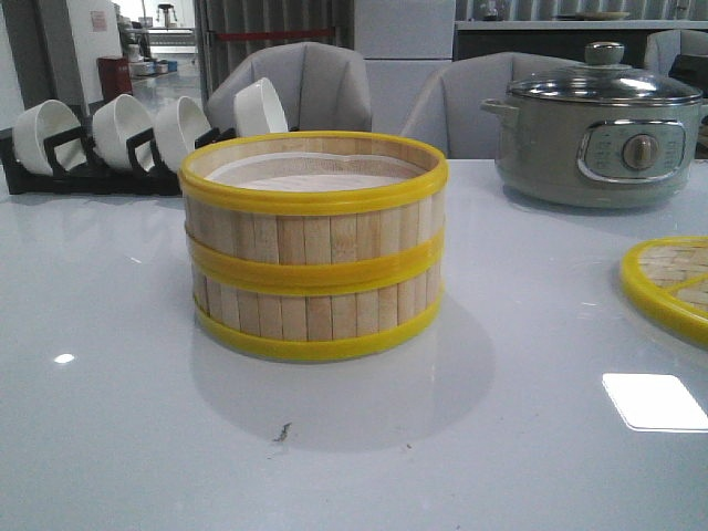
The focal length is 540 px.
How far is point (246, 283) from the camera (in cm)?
38.6
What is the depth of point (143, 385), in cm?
38.2
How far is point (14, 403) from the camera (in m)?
0.36
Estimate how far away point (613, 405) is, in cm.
36.0
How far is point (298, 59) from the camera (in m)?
1.59
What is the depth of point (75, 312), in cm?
47.8
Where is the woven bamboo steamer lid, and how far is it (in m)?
(665, 280), 0.468 m
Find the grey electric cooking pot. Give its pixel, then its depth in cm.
(556, 154), 66.5 cm
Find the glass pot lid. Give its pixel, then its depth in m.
(604, 75), 0.697 m
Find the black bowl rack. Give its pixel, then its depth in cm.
(73, 165), 84.7 cm
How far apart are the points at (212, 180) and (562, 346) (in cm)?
33.1
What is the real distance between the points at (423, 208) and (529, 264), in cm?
21.5
